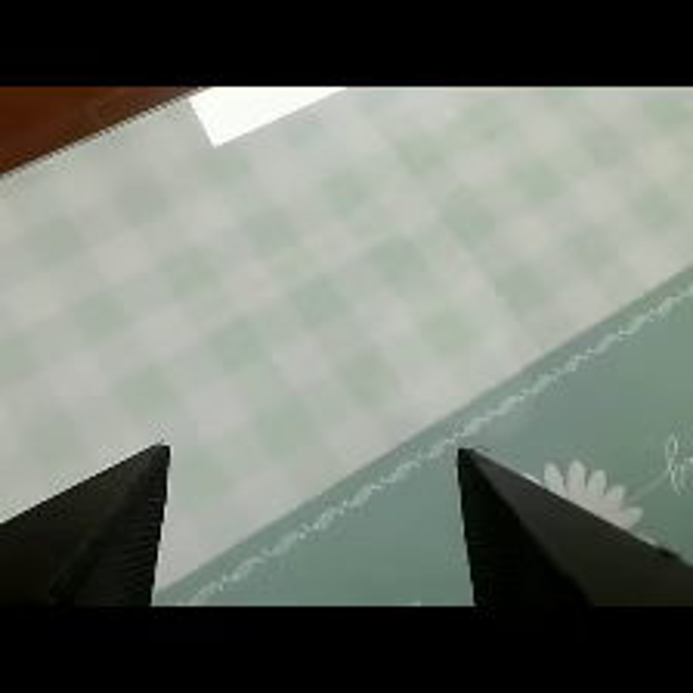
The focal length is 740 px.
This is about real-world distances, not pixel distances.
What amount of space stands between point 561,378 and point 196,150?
0.36 meters

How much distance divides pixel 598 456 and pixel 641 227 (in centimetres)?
21.3

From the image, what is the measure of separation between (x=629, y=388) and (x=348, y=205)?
0.905ft

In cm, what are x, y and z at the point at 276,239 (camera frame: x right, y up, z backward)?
(-3.7, 9.8, -61.0)

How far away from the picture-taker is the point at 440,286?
613 mm

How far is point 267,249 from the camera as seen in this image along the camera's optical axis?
607 mm

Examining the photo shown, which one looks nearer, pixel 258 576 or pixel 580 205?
pixel 258 576

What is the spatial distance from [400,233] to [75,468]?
318 mm

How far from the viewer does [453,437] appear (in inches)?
22.68

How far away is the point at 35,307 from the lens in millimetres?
571

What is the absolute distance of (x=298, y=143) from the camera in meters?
0.64

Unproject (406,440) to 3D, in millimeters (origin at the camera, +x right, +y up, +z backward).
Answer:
(65, -63, -572)

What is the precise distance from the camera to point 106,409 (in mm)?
554

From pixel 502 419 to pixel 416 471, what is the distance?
8.3 centimetres

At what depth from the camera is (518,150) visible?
661 millimetres

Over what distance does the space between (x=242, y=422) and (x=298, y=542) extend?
0.10 metres

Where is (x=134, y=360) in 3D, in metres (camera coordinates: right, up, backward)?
(-0.143, -0.001, -0.568)

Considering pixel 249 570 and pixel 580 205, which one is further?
pixel 580 205

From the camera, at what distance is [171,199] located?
0.61 m

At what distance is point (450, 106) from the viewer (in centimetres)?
66.7
